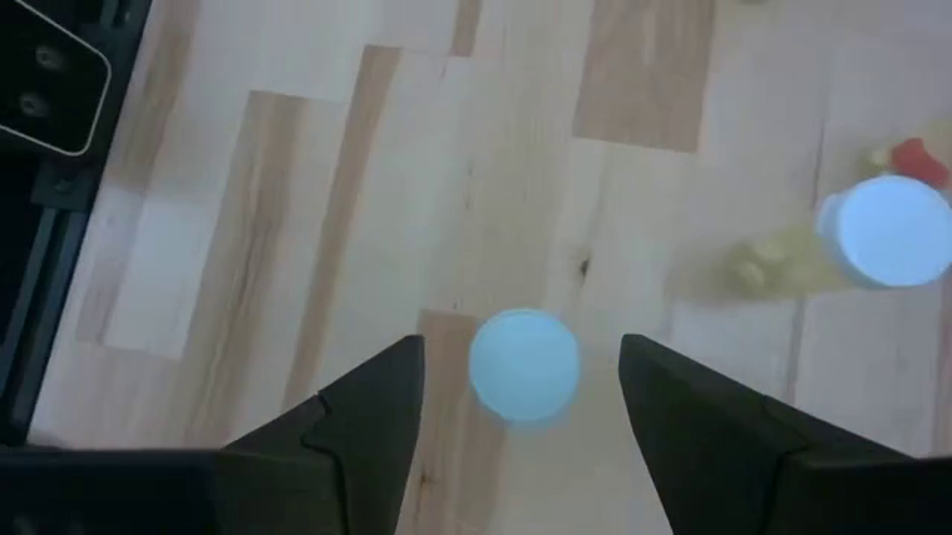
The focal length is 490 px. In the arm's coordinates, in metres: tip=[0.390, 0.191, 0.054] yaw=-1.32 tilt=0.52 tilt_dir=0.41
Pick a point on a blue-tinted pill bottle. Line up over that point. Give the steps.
Blue-tinted pill bottle: at (524, 364)
Going straight down, the gripper lands at: (526, 352)
Gap right in the image ≈ 0.000 m
Gap up in the image ≈ -0.003 m
Image right, in the arm's axes = (cos(yaw), sin(yaw)) = (cos(-1.32), sin(-1.32)) = (0.248, -0.969)
Image up, in the arm's axes = (-sin(yaw), cos(yaw)) = (0.969, 0.248)
Move = gap right × image right + gap up × image up = 0.000 × (0.248, -0.969) + (-0.003) × (0.969, 0.248) = (-0.003, -0.001) m
New position = tip + move = (0.390, 0.191) + (-0.003, -0.001) = (0.387, 0.190) m
Distance to move = √((-0.003)² + (-0.001)²) = 0.003 m
Already lined up (within 0.02 m)? 0.003 < 0.02, so yes
